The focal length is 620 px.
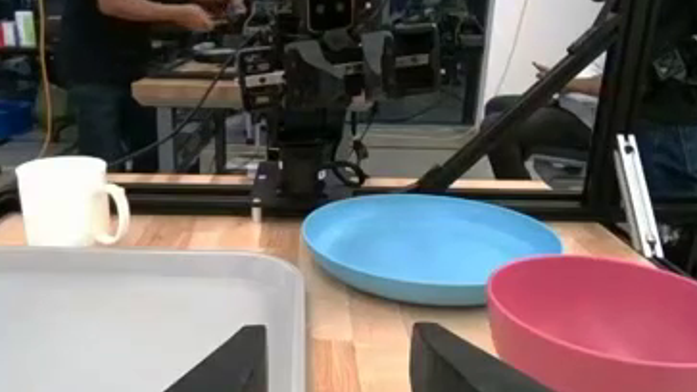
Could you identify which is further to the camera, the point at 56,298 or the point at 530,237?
the point at 530,237

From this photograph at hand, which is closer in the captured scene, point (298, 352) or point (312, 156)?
point (298, 352)

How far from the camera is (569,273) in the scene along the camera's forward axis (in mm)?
486

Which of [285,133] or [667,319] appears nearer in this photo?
[667,319]

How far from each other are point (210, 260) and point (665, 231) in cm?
58.8

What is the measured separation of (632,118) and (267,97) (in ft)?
1.454

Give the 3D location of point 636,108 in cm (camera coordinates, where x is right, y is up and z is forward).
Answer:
(34.2, 10.3, 78.8)

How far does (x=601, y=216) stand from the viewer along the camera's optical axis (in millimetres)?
830

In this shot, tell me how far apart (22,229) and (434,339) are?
74.1cm

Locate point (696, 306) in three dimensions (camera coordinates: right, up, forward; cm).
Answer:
(23.9, -7.7, 44.7)

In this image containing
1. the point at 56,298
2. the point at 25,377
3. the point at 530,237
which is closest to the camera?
the point at 25,377

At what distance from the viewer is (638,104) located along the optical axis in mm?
789

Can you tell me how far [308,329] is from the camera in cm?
53.1

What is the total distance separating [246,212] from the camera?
813 millimetres

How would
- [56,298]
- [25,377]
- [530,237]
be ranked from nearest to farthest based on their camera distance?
[25,377] → [56,298] → [530,237]

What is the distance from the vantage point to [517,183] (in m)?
0.943

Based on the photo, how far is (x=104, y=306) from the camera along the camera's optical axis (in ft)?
1.774

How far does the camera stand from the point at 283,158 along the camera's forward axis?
2.470 feet

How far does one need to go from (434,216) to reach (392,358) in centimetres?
29.4

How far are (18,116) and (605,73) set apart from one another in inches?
171.04

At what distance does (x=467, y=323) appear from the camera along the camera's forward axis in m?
0.552

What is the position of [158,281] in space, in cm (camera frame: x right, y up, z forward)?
(-18.9, -8.4, 59.6)

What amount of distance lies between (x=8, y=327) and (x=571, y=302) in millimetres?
457
